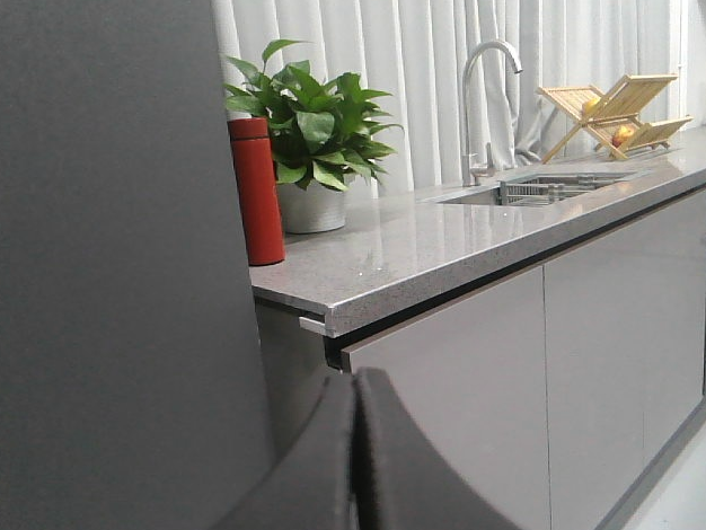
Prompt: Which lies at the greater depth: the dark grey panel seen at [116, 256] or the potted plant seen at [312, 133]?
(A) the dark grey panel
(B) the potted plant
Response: (B)

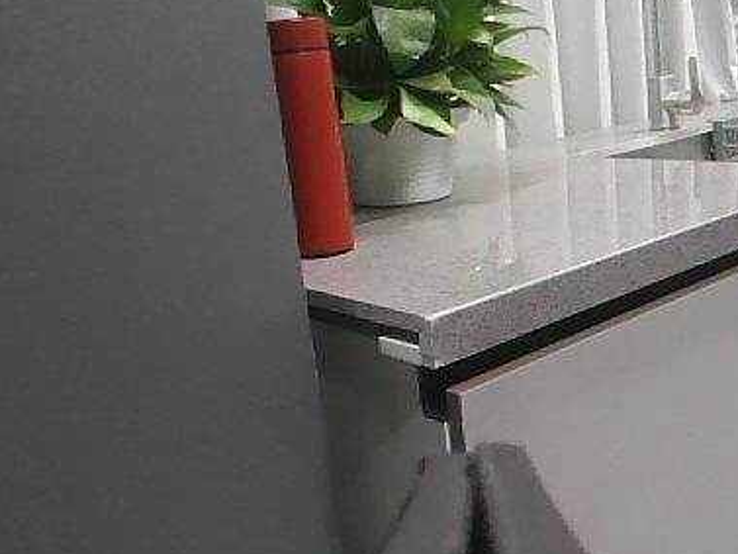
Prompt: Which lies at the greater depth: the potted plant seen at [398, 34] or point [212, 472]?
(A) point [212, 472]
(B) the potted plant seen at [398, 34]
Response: (B)

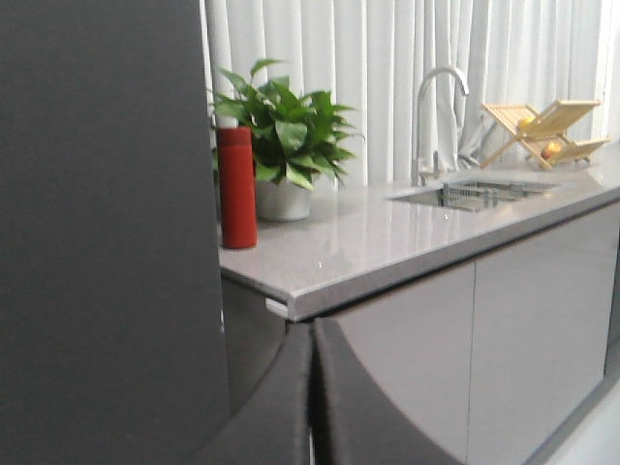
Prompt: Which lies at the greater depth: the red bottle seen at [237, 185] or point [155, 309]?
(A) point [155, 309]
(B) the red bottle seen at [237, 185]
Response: (B)

